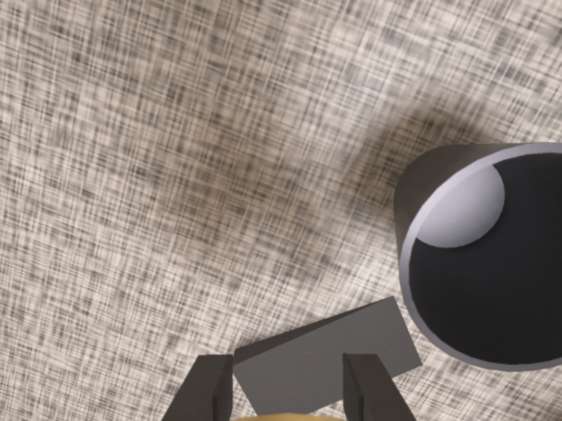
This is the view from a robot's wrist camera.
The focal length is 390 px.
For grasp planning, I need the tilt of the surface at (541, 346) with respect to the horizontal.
81 deg
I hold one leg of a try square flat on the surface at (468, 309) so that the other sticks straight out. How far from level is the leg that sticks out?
9 deg
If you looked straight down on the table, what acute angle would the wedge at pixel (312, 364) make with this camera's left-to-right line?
25 deg
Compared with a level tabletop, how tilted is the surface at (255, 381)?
9 deg
